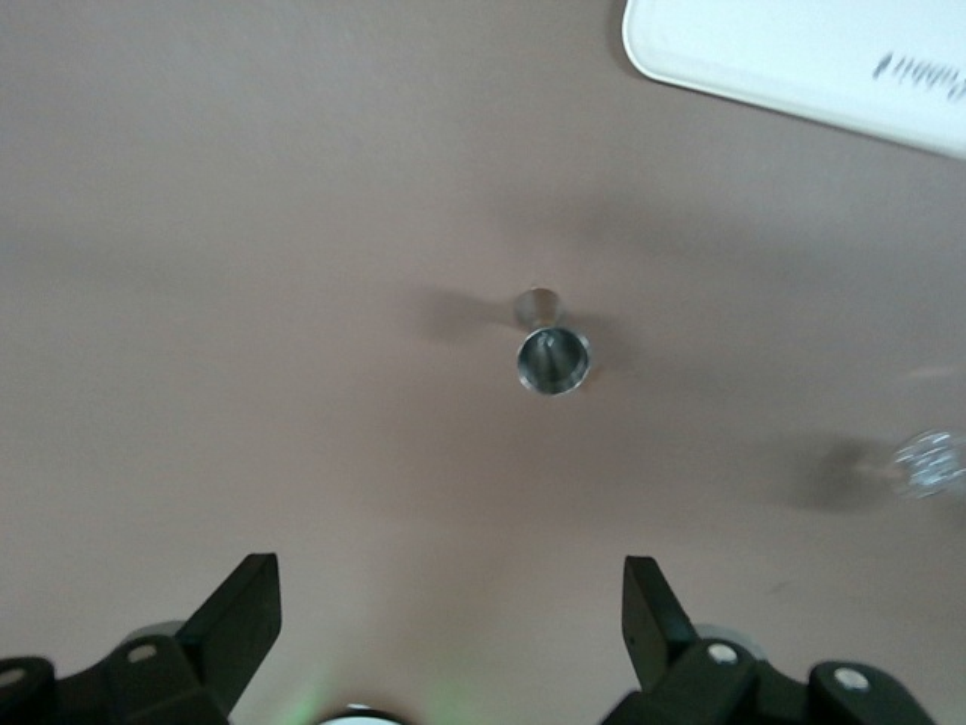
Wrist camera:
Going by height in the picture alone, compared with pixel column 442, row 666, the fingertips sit higher.
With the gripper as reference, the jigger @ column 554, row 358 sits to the right.
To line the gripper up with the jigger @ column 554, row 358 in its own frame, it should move 2.1 inches right and 1.9 inches up.
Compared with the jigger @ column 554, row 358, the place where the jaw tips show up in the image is lower.
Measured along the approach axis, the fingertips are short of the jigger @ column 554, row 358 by 9.1 inches.
